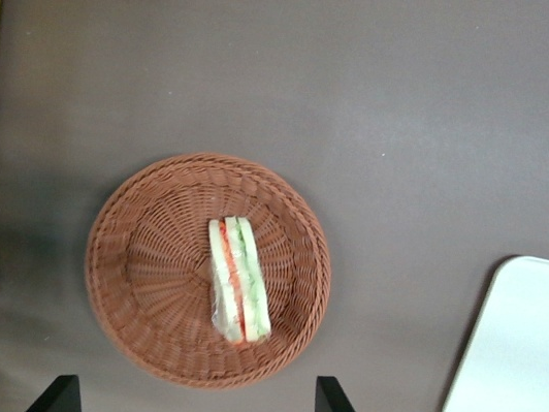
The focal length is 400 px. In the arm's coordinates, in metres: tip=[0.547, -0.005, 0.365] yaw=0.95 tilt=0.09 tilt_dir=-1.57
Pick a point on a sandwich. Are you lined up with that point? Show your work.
Sandwich: at (240, 317)
Going straight down, the gripper lands at: (237, 243)
Error right in the image ≈ 0.005 m
Error up in the image ≈ -0.069 m
Image right, in the arm's axes = (cos(yaw), sin(yaw)) = (cos(0.95), sin(0.95)) = (0.582, 0.813)
Image up, in the arm's axes = (-sin(yaw), cos(yaw)) = (-0.813, 0.582)
Move = error right * image right + error up * image up = 0.005 * (0.582, 0.813) + (-0.069) * (-0.813, 0.582) = (0.059, -0.036) m
New position = tip + move = (0.547, -0.005) + (0.059, -0.036) = (0.606, -0.041) m
Length of the move = sqrt(0.059^2 + (-0.036)^2) = 0.069 m
Lined up (within 0.02 m)? 0.069 >= 0.02, so no
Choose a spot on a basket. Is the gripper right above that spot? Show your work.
Basket: at (149, 274)
Going straight down, the gripper lands at: (237, 243)
Error right in the image ≈ -0.119 m
Error up in the image ≈ -0.052 m
Image right, in the arm's axes = (cos(yaw), sin(yaw)) = (cos(0.95), sin(0.95)) = (0.582, 0.813)
Image up, in the arm's axes = (-sin(yaw), cos(yaw)) = (-0.813, 0.582)
Move = error right * image right + error up * image up = -0.119 * (0.582, 0.813) + (-0.052) * (-0.813, 0.582) = (-0.027, -0.127) m
New position = tip + move = (0.547, -0.005) + (-0.027, -0.127) = (0.520, -0.132) m
Length of the move = sqrt((-0.027)^2 + (-0.127)^2) = 0.130 m
Lined up (within 0.02 m)? 0.130 >= 0.02, so no
